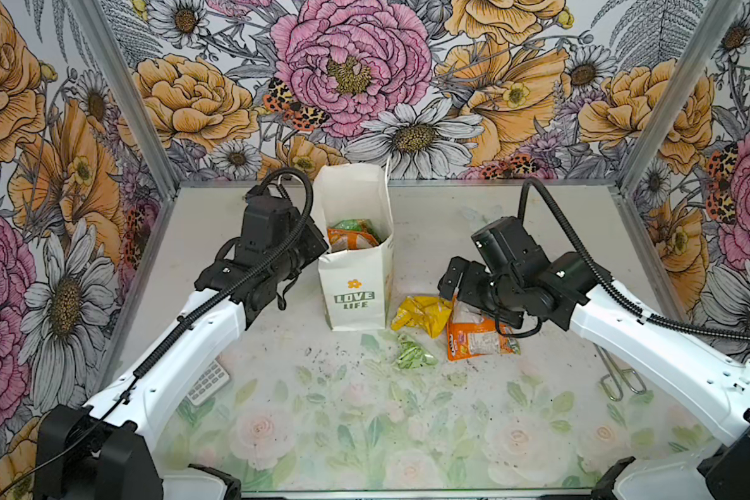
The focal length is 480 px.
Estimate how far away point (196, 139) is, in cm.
117.5
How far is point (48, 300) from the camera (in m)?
0.821
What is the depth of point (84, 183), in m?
0.921
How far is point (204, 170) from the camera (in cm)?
124.8
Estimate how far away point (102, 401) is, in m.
0.441
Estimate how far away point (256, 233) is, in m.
0.616
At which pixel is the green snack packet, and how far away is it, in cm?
(362, 225), 98.3 cm
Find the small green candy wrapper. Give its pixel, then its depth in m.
(411, 354), 0.895 m
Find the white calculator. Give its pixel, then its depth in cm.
(215, 376), 89.6 cm
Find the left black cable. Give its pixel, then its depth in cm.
(310, 213), 62.5 cm
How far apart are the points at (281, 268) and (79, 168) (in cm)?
52.5
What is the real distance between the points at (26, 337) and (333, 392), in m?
0.513
